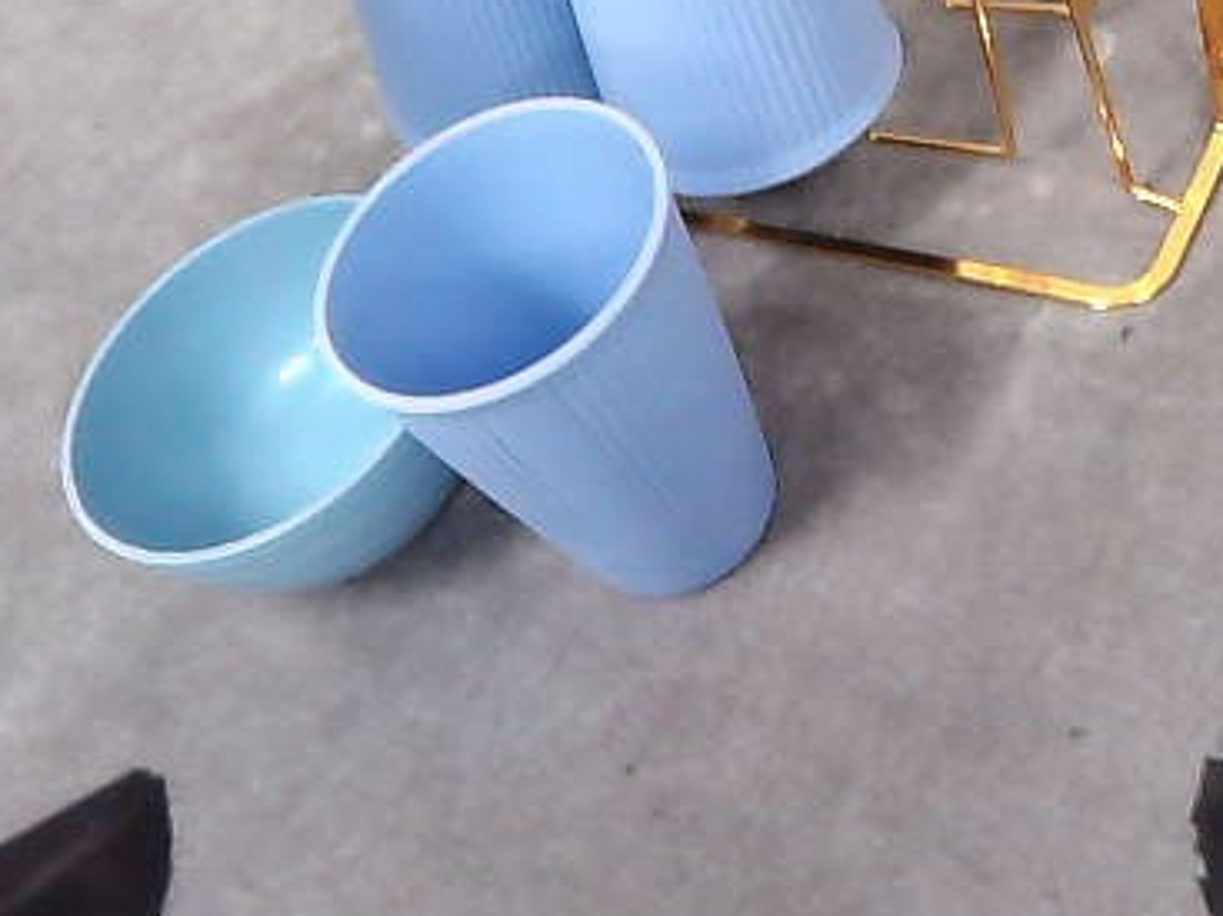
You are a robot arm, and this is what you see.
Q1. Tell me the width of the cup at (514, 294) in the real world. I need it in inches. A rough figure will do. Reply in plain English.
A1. The cup at (514, 294) is approximately 3 inches in width.

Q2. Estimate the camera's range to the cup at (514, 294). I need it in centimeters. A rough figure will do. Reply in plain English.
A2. Measured from the camera, the cup at (514, 294) is 36 centimeters away.

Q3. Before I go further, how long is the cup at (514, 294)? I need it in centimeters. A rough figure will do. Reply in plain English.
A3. The actual length of the cup at (514, 294) is close to 12 centimeters.

